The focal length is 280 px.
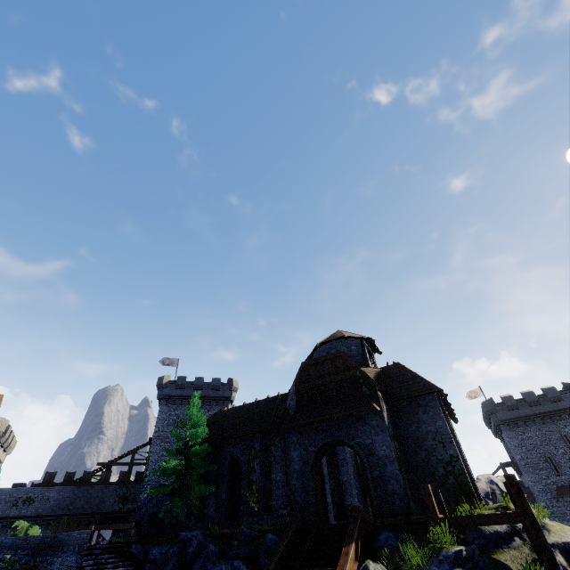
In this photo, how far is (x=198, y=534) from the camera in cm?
1349

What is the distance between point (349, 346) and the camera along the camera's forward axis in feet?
76.4

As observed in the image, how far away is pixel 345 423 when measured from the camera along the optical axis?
55.0 feet

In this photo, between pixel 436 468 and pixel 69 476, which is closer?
pixel 436 468

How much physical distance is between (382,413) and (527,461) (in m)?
36.6

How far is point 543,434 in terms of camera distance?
37375 millimetres

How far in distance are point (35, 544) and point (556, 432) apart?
53387mm

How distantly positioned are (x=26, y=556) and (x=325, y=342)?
21416 millimetres

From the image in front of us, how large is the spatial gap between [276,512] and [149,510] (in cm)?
856

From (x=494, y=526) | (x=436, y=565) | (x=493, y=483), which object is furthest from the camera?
(x=493, y=483)

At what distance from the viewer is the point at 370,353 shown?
25.1 metres

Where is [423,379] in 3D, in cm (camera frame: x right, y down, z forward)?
(913, 625, 1878)

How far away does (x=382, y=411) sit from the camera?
1606 cm

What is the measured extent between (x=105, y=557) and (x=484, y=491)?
2286 centimetres

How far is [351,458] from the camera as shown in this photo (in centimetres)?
2472

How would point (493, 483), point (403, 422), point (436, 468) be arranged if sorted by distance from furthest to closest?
point (493, 483) → point (403, 422) → point (436, 468)

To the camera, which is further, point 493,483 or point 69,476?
point 69,476

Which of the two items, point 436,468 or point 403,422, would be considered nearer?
point 436,468

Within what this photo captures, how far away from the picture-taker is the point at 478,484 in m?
19.6

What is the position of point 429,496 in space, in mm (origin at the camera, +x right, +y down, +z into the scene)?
(5645, 8251, 11117)

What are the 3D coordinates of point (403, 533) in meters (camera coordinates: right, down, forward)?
(5.11, 10.67, 12.26)

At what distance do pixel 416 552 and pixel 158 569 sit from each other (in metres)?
11.9

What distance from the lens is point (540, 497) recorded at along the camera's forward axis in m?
34.6
